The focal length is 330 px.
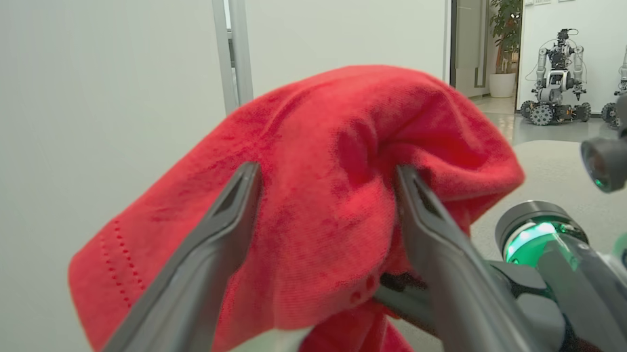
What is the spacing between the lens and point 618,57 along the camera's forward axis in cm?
276.8

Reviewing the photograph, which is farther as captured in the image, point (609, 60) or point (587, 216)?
point (609, 60)

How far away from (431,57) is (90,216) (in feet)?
4.234

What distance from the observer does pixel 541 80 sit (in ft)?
10.513

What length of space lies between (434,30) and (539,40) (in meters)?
2.811

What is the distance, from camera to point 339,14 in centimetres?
98.3

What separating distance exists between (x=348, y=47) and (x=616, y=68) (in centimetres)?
320.3

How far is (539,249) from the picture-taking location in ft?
0.489

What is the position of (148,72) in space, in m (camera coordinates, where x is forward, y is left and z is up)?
(0.680, 0.347, 0.219)

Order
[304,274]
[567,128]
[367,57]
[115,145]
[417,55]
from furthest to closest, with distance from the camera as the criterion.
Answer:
[567,128] → [417,55] → [367,57] → [115,145] → [304,274]

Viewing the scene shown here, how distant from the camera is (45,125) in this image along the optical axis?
1.919 ft

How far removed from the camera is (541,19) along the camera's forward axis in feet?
10.551

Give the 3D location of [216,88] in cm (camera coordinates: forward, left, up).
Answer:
(78.8, 23.3, 21.2)

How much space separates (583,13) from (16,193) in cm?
415.8

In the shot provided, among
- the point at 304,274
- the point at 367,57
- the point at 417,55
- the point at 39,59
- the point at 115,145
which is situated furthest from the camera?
the point at 417,55

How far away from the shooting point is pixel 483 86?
14.037ft

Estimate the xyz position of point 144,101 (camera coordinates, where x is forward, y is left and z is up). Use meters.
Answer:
(0.688, 0.356, 0.157)

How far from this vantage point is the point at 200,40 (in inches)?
29.09

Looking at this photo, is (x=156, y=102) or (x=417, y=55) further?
(x=417, y=55)

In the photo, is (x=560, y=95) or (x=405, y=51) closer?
(x=405, y=51)

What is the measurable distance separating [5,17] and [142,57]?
222 millimetres

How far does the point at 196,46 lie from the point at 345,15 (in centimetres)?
49.1

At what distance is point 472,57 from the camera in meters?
4.175
